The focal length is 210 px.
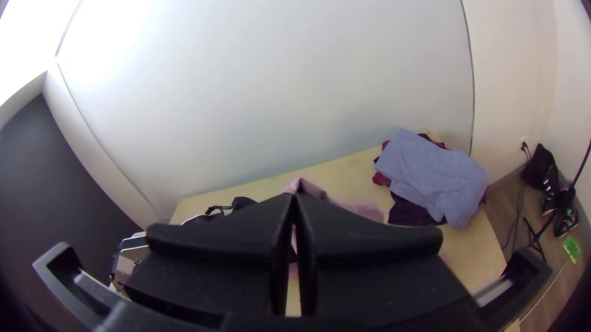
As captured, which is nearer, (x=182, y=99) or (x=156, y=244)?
(x=156, y=244)

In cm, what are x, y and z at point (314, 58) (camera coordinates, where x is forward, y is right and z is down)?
(62.2, 5.9, -25.8)

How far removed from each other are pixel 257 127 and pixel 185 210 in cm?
57.4

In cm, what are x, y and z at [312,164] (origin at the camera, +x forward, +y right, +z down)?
(84.6, 6.6, 9.5)

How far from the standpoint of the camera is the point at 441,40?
54.1 centimetres

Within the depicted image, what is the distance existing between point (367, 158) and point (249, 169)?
0.490 m

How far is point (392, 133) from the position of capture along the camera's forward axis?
75.0cm

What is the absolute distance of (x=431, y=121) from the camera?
0.711 metres

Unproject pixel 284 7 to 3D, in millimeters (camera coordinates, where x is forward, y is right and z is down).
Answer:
(538, -33, -396)

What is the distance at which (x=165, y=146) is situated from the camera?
2.766ft

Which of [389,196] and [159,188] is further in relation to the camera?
[159,188]

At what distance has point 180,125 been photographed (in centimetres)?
77.9

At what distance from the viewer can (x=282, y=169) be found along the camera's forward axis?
0.869m

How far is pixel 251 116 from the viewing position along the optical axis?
74.5cm

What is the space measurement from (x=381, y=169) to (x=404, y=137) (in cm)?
11.0

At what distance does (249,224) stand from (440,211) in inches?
18.73

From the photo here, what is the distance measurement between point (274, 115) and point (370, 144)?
0.379m

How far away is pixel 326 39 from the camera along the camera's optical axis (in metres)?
0.586

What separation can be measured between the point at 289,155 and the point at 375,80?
0.427m

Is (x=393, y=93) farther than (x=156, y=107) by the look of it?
No

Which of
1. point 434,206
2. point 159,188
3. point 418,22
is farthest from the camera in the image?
point 159,188

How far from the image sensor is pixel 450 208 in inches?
13.48

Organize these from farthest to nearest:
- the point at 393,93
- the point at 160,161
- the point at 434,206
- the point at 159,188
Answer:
the point at 159,188, the point at 160,161, the point at 393,93, the point at 434,206
